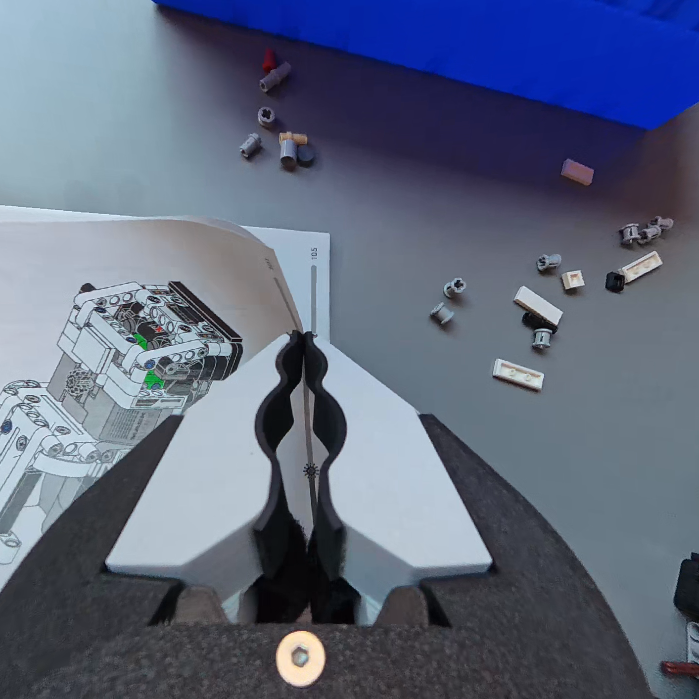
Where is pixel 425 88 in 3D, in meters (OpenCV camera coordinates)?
(0.035, -0.128, 0.216)

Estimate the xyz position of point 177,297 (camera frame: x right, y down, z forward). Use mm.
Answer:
(-69, -20, 153)

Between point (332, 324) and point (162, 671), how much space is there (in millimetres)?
143

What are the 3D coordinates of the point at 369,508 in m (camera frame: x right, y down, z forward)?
(0.003, 0.030, 0.072)

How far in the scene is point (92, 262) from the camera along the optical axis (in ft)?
0.495

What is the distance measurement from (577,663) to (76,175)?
0.695 feet

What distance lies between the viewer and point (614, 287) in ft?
0.723

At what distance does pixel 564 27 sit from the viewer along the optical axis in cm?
19.0

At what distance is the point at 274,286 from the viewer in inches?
5.95

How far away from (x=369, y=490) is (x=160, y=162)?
16.8cm

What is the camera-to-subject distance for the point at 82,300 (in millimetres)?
146

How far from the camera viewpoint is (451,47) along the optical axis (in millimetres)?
202

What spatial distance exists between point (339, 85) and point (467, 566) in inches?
8.40

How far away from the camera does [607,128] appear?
0.797 ft

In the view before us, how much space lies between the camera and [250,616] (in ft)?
0.442

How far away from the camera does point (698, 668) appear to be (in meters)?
0.186

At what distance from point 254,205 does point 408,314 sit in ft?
0.277
